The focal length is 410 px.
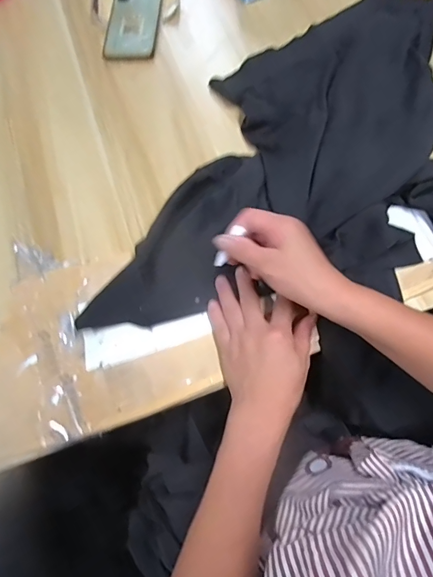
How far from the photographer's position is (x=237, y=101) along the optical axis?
0.573 metres

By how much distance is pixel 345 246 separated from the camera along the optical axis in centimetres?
44.4

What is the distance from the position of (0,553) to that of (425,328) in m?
0.759

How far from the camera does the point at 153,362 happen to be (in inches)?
16.95

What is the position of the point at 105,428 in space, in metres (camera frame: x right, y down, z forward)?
(-0.112, 0.142, 0.415)

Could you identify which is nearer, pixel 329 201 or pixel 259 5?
pixel 329 201

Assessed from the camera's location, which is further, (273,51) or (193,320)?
(273,51)

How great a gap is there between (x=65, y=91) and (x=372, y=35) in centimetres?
45.2

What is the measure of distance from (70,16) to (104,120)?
24.8 centimetres

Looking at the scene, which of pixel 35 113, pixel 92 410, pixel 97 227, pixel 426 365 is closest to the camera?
pixel 426 365

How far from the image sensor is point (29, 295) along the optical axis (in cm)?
47.9

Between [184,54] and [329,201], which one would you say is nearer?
[329,201]

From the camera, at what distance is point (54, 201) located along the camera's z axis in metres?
0.533

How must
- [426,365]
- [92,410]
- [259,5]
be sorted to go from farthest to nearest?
[259,5] → [92,410] → [426,365]

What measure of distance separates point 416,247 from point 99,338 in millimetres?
372

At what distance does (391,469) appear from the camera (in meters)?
0.352

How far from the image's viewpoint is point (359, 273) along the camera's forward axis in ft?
1.465

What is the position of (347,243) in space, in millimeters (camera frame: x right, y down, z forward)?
(145, -50, 443)

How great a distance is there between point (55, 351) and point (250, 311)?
8.47 inches

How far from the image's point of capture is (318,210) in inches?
17.51

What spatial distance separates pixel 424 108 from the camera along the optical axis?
50.8 centimetres

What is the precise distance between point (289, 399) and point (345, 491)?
0.091m

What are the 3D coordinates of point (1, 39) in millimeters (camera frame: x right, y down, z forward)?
(-343, -398, 677)
